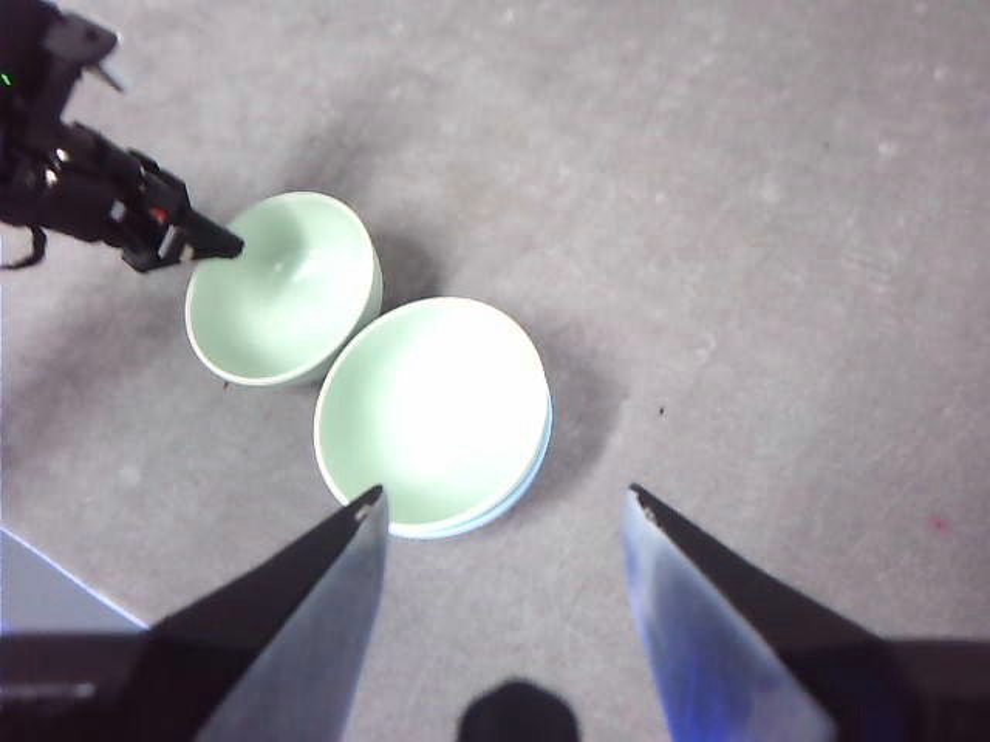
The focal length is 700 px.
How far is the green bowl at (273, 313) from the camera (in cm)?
45.0
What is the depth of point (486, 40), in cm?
60.9
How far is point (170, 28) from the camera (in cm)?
69.0
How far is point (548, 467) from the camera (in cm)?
42.9
